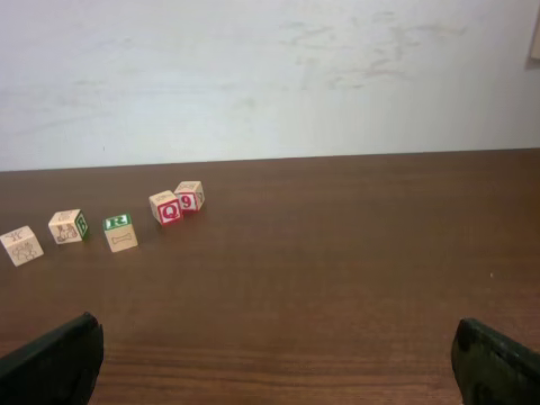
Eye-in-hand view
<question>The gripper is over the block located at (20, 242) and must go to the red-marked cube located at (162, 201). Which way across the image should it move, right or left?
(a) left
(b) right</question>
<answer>b</answer>
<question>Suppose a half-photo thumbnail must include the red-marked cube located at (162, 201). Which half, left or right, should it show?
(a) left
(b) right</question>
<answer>a</answer>
